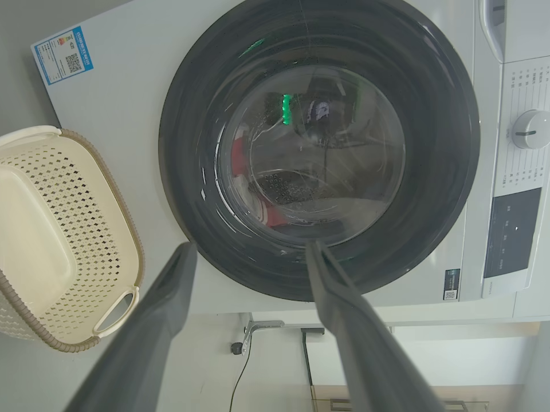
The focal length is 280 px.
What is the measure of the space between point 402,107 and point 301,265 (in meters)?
0.290

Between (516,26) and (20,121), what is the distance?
0.713 metres

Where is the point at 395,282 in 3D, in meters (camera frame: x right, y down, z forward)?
(0.206, 0.133, 0.499)

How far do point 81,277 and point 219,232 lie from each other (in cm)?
24.8

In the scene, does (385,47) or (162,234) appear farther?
(162,234)

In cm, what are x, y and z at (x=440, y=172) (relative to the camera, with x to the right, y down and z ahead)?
(23.3, -4.7, 41.8)

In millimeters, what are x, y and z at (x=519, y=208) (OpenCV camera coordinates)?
(375, 4, 455)

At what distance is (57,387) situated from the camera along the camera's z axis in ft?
1.404

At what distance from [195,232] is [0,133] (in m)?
0.328

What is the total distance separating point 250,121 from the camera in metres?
0.456

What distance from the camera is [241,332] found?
4.318 ft

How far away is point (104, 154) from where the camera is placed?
0.436m

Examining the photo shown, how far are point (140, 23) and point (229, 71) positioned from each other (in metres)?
0.145

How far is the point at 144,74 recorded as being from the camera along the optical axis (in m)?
0.398

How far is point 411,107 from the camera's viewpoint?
0.411 meters

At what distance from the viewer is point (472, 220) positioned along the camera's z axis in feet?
1.510

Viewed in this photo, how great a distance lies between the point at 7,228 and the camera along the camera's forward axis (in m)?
0.370

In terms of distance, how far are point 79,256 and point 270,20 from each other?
0.460m

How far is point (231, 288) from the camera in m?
0.512
